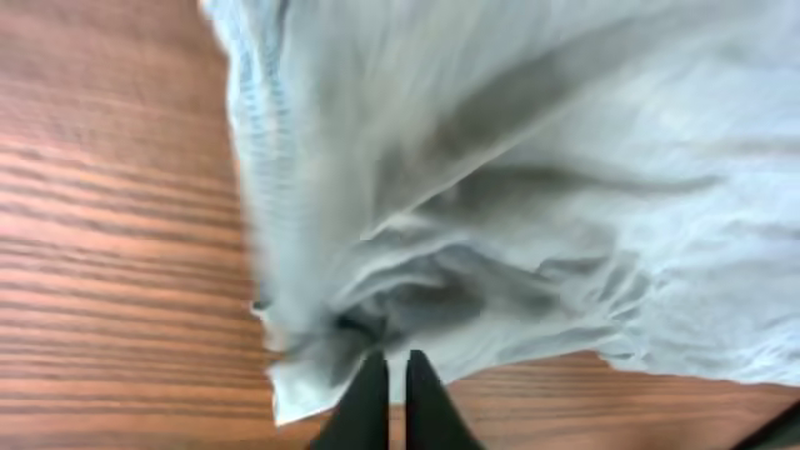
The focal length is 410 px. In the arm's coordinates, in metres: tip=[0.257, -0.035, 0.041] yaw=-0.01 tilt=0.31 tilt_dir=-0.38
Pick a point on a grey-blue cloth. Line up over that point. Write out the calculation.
Grey-blue cloth: pixel (520, 156)
Going straight down, the gripper lands at: (355, 247)
Gap right in the image ≈ 0.060 m
Gap up in the image ≈ 0.025 m
Image right, in the arm's axes = (cos(yaw), sin(yaw)) = (cos(-0.01), sin(-0.01)) = (1.000, -0.010)
Image up, in the arm's axes = (-sin(yaw), cos(yaw)) = (0.010, 1.000)
Move = gap right · image right + gap up · image up = 0.060 · (1.000, -0.010) + 0.025 · (0.010, 1.000) = (0.060, 0.024) m
Target = tip + move = (0.257, -0.035) + (0.060, 0.024) = (0.317, -0.011) m
Distance to move = √(0.060² + 0.024²) = 0.065 m
Lined up before the move (within 0.02 m)? 0.065 ≥ 0.02, so no
